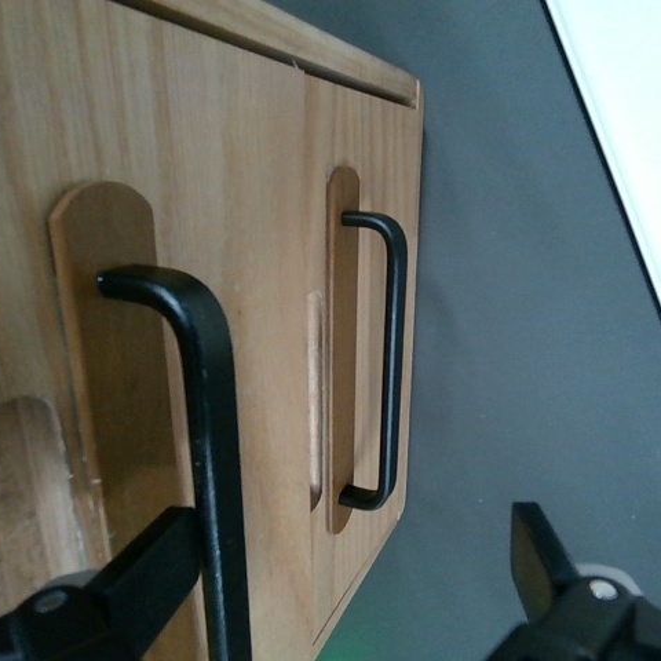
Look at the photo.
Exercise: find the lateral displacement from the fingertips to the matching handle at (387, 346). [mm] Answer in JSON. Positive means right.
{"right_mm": 12}
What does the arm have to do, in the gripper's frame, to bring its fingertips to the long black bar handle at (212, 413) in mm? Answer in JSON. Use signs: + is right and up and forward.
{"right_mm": -34, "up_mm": 34, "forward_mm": -15}
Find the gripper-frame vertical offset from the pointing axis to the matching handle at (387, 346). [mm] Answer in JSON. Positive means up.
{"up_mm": 29}
